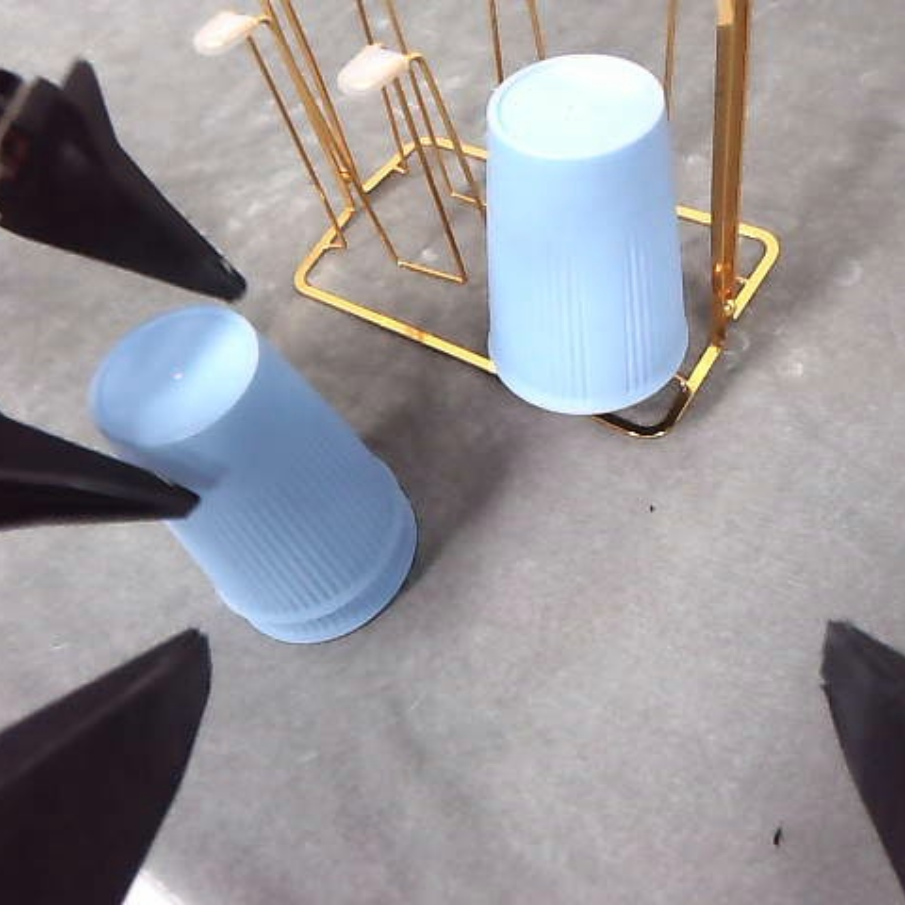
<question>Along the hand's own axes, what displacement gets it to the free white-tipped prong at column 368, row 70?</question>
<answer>Left by 0.053 meters / up by 0.088 meters / forward by 0.227 meters</answer>
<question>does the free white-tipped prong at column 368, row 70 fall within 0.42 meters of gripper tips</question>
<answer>Yes</answer>
